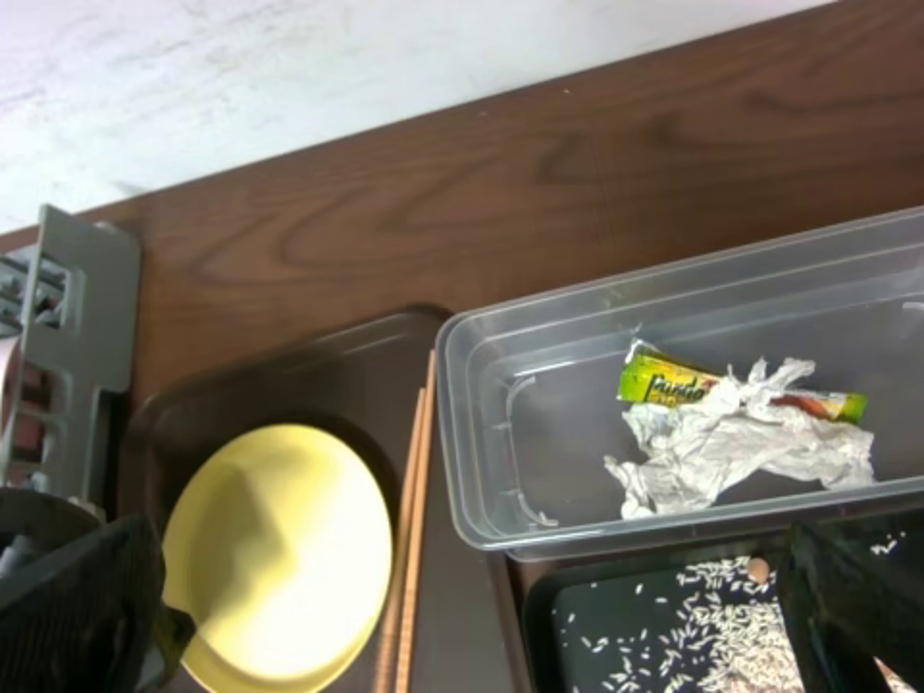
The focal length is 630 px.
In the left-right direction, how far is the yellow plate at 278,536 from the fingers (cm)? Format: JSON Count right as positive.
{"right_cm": -13.6}
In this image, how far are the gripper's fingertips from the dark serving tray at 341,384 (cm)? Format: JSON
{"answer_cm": 40.1}
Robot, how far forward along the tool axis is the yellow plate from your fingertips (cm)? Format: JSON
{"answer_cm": 28.3}
